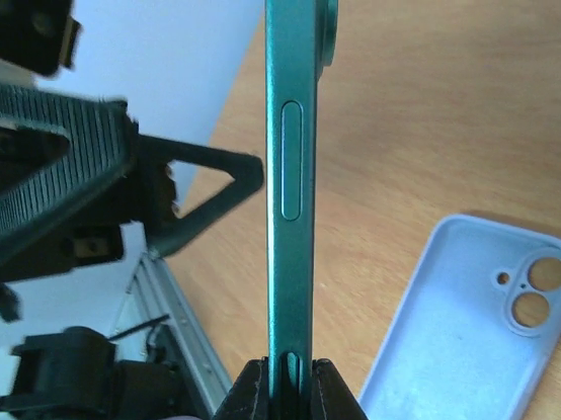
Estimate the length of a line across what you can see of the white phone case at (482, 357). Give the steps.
True size ~ 7.8 cm
Endpoints: (394, 318), (537, 382)
Size in the image = sqrt((537 - 394)**2 + (382 - 318)**2) = 157 px
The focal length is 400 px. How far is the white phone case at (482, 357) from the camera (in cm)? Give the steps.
Depth = focal length * true size / size in the image = 400 * 7.8 / 157 = 19.9 cm
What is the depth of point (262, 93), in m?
0.487
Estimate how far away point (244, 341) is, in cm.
36.3
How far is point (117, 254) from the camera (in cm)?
20.8
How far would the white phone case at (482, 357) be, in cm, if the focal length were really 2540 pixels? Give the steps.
Depth = focal length * true size / size in the image = 2540 * 7.8 / 157 = 126.2 cm
